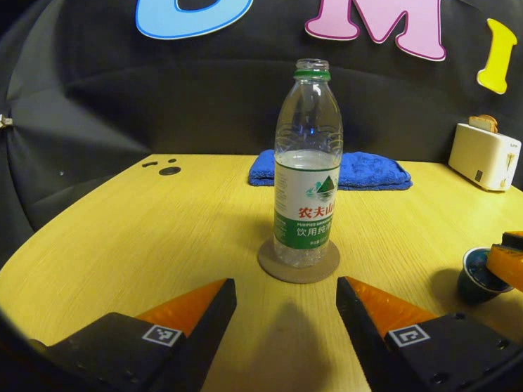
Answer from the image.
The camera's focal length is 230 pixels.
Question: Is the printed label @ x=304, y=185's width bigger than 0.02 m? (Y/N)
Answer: Y

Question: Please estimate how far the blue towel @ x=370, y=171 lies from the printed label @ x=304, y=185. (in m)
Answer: 0.322

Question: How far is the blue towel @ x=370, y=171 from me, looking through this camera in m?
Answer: 0.464

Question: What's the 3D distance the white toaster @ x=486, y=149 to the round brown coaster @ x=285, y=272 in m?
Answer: 0.593

